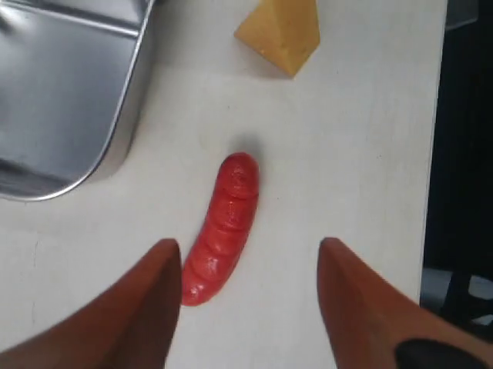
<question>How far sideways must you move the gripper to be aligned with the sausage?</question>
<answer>left: 0.02 meters</answer>
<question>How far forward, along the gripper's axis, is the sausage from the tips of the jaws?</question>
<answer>about 0.08 meters</answer>
